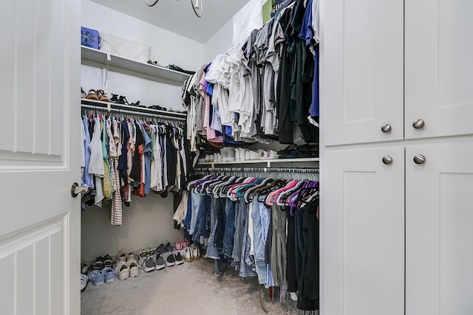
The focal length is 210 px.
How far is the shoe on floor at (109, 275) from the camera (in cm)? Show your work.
Opposite edges: (109, 267), (109, 283)
Real span ≈ 15.3 cm
Span in the image = 283 − 267 = 16 px
Depth = focal length × real span ÷ span in the image = 210 × 15.3 ÷ 16 = 200.8 cm
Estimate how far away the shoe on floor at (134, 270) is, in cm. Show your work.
Opposite edges: (132, 261), (134, 277)
Real span ≈ 16.3 cm
Span in the image = √((134 − 132)² + (277 − 261)²) = 16 px
Depth = focal length × real span ÷ span in the image = 210 × 16.3 ÷ 16 = 213.9 cm
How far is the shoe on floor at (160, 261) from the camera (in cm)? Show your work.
Opposite edges: (159, 254), (159, 269)
Real span ≈ 16.2 cm
Span in the image = 269 − 254 = 15 px
Depth = focal length × real span ÷ span in the image = 210 × 16.2 ÷ 15 = 226.8 cm
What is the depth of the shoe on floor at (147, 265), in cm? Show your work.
Opposite edges: (148, 256), (148, 272)
Real span ≈ 16.4 cm
Span in the image = 272 − 256 = 16 px
Depth = focal length × real span ÷ span in the image = 210 × 16.4 ÷ 16 = 215.2 cm
